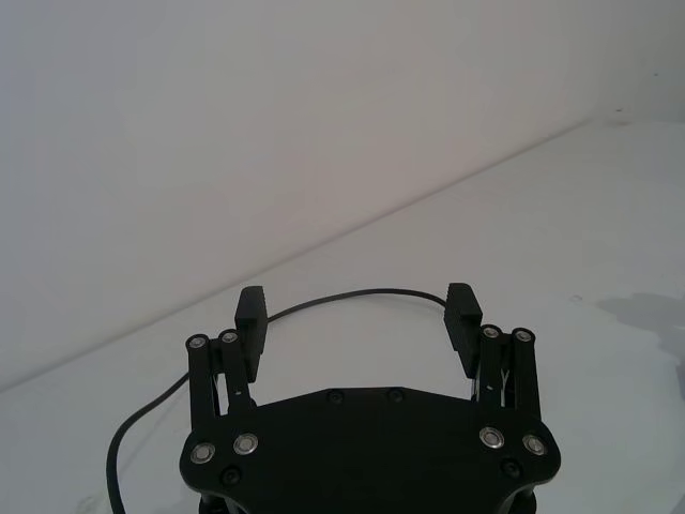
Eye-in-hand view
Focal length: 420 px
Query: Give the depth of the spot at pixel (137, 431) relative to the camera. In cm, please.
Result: approximately 31.1 cm
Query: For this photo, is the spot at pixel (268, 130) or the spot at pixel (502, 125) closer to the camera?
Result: the spot at pixel (268, 130)
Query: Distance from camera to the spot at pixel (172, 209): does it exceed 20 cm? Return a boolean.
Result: true
